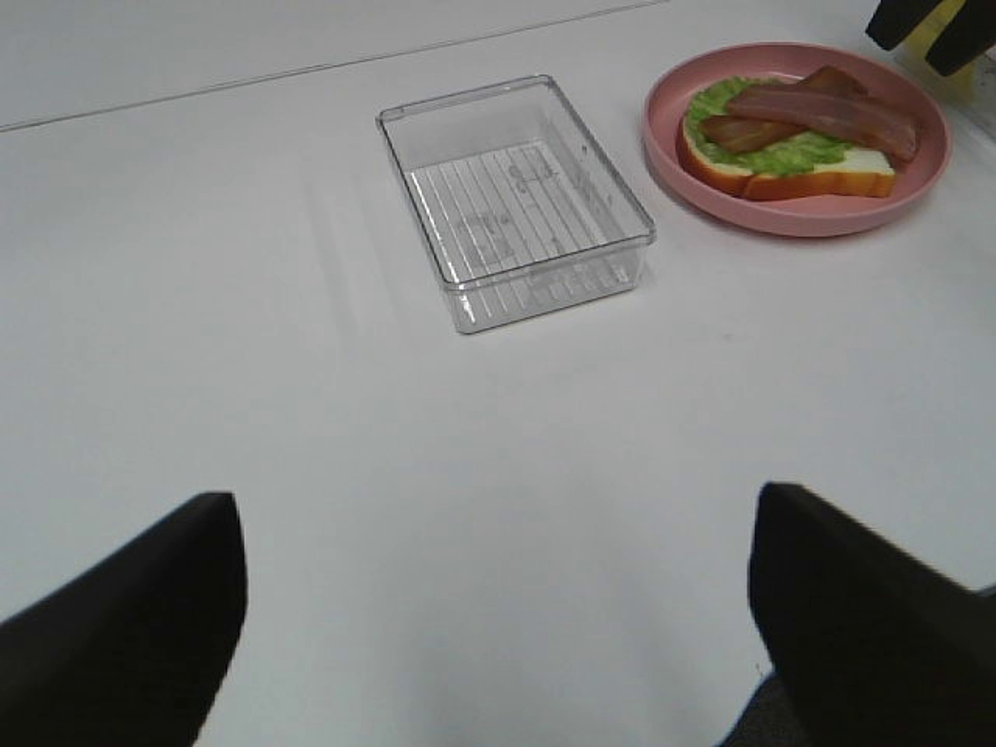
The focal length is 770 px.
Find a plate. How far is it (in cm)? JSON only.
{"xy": [828, 213], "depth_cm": 51.9}
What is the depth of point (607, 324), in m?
0.474
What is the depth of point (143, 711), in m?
0.089
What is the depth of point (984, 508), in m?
0.385
